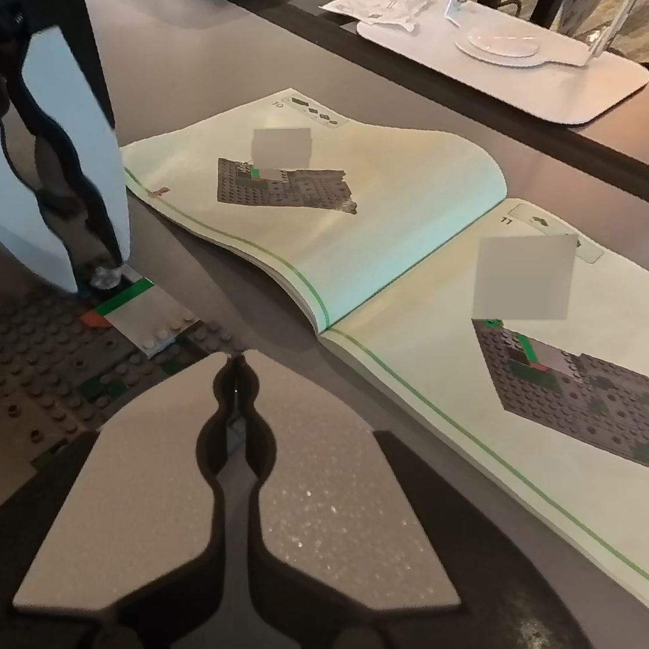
<question>Depth reading at pixel (100, 201)?</question>
<answer>Approximately 20.0cm.</answer>
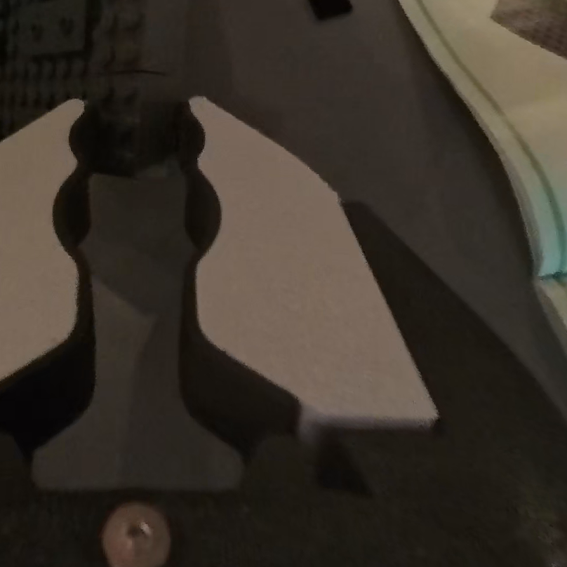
<question>Depth reading at pixel (34, 325)?</question>
<answer>Approximately 7.1cm.</answer>
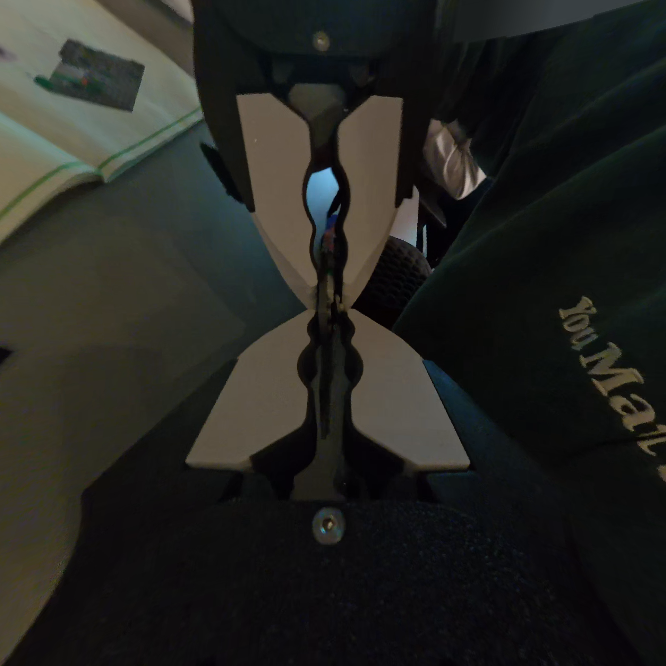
<question>Depth reading at pixel (202, 222)?</question>
<answer>Approximately 23.7cm.</answer>
